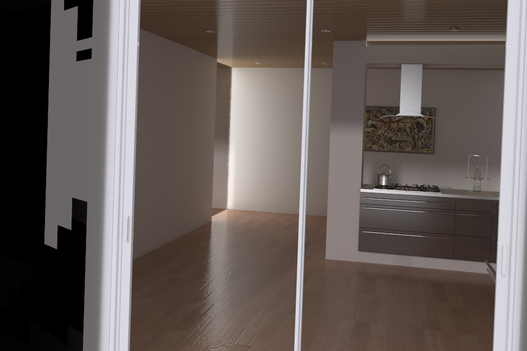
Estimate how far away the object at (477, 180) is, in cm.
615.2
